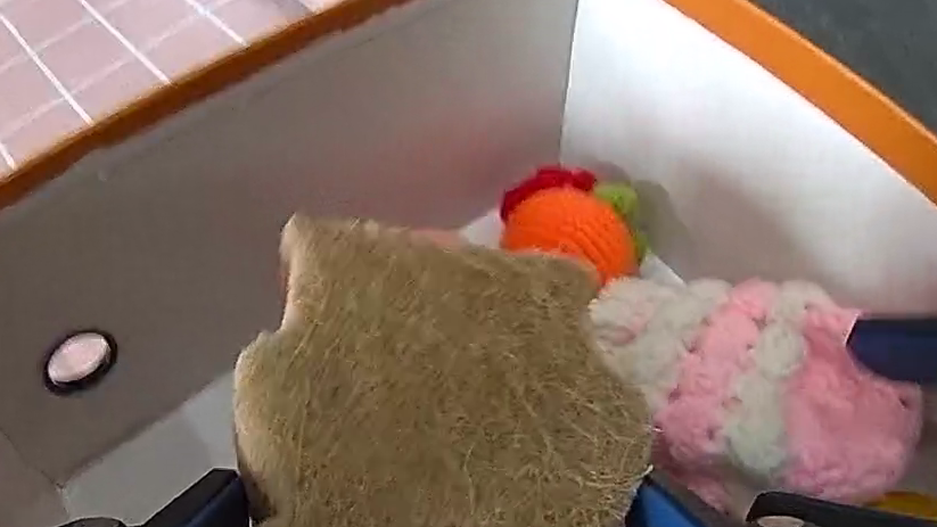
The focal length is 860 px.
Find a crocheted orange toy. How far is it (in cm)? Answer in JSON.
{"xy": [575, 215], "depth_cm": 24.9}
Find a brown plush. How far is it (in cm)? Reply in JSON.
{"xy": [442, 451], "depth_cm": 12.8}
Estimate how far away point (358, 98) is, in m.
0.215
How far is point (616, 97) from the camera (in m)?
0.259
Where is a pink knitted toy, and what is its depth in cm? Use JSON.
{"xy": [746, 375], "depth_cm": 18.1}
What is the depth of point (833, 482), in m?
0.167
